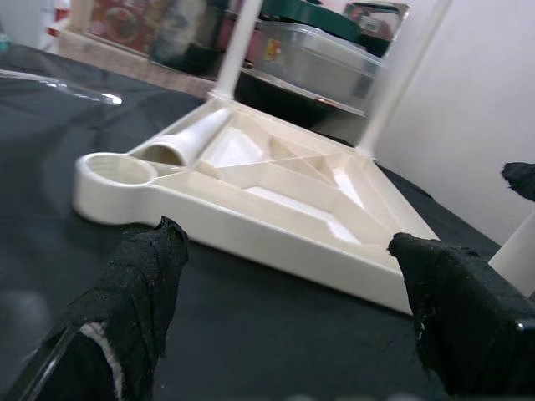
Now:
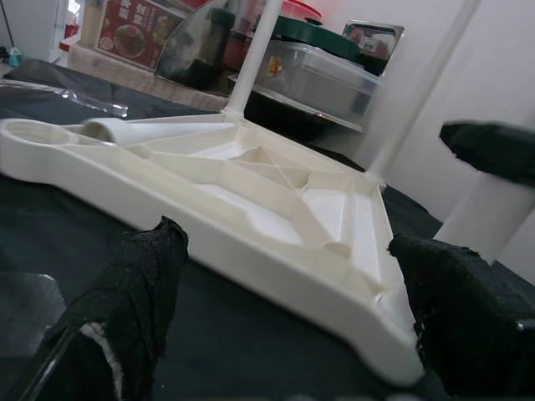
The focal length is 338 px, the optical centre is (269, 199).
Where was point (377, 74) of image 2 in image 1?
[379, 56]
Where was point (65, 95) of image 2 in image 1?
[53, 84]
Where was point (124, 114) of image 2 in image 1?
[116, 104]
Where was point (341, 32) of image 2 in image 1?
[342, 12]
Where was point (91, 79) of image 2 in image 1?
[81, 67]
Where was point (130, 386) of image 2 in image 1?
on the gripper
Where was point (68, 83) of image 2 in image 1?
[56, 71]
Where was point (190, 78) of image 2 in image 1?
[185, 63]
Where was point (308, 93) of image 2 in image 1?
[308, 76]
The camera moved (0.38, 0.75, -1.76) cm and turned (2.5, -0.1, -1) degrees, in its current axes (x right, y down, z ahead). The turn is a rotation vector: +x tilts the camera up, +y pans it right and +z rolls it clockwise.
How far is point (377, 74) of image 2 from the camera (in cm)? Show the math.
Match in image 1: (379, 56)
Lens distortion: small
Corrected for the turn = (379, 56) rotated by (-2.5, 0.1, 1) degrees = (380, 75)
Disparity in x = 380 − 377 = 3 px, too small to triangulate
Depth by eye ≈ 82.9 cm
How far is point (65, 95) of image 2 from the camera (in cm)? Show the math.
Match in image 1: (53, 84)
Lens distortion: small
Corrected for the turn = (53, 84) rotated by (-2.5, 0.1, 1) degrees = (59, 97)
Disparity in x = 59 − 65 = -6 px, too small to triangulate
Depth by eye ≈ 40.8 cm
